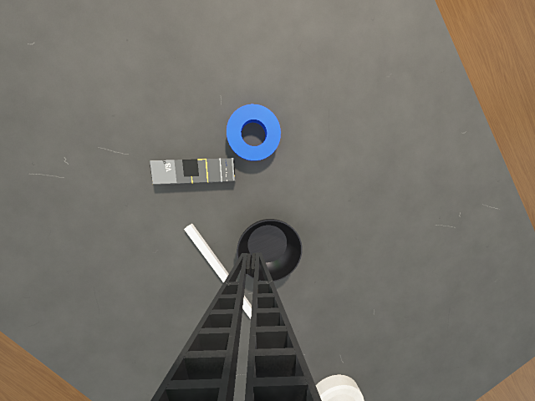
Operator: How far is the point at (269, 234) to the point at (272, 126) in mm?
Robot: Roughly 143 mm.
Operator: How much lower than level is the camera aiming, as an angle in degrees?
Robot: Roughly 78 degrees.
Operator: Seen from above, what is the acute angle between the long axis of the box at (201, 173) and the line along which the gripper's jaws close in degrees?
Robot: Roughly 1 degree.
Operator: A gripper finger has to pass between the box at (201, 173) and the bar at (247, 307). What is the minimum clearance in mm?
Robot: Roughly 56 mm.
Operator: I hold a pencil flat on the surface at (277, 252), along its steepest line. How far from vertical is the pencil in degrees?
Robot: Roughly 89 degrees.
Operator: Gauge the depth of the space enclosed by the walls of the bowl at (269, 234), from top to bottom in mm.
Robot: Roughly 26 mm.
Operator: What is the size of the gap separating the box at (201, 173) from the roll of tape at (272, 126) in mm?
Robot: Roughly 6 mm.
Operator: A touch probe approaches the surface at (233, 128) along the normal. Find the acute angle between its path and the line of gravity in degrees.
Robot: Roughly 0 degrees.
